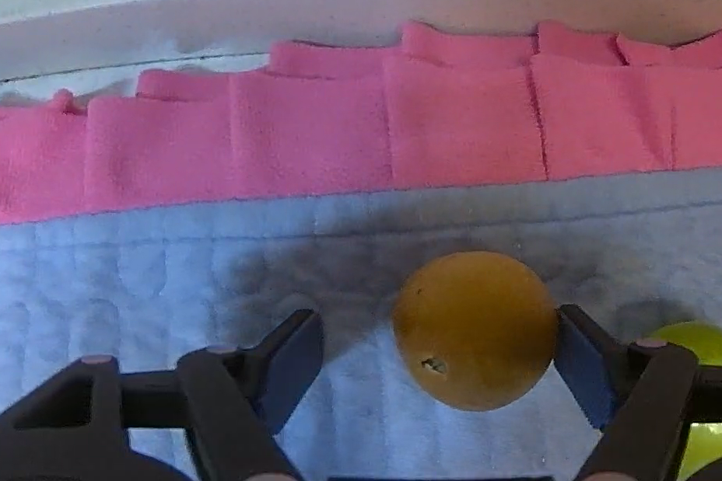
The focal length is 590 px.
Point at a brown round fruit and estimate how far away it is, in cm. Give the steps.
Pixel: (473, 318)
Endpoints: (444, 256), (509, 402)
Size in pixels = sqrt((509 - 444)**2 + (402 - 256)**2) = 160 px
Physical size ~ 3.9 cm
Depth = focal length * physical size / size in pixels = 590 * 3.9 / 160 = 14.4 cm
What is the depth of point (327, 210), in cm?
17.1
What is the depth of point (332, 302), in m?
0.164
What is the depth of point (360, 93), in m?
0.188
